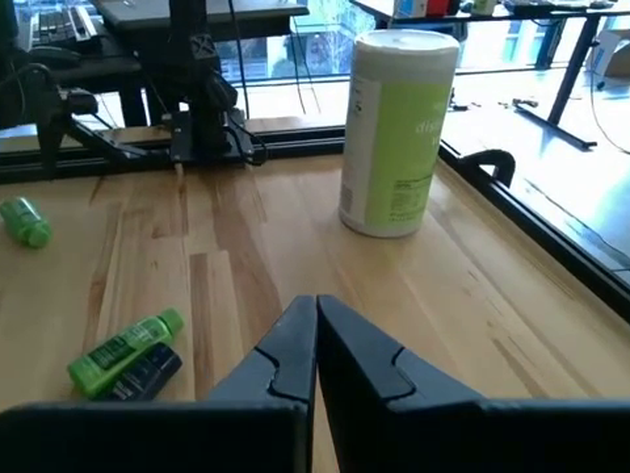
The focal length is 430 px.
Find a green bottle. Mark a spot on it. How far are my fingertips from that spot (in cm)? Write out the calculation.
Where the fingertips would meet: pixel (321, 307), depth ≈ 10.9 cm
Green bottle: pixel (28, 227), depth ≈ 48.3 cm
Forward = object depth - fingertip depth = 48.3 - 10.9 = 37.4 cm
Right of the fingertips ≈ -30.0 cm
Down from the fingertips ≈ -2.7 cm
Straight-line distance = √(forward² + right² + down²) = √(37.4² + (-30.0)² + (-2.7)²) = 48.0 cm
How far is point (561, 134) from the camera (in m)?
2.847
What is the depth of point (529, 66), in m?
3.679
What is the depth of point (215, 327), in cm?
39.3
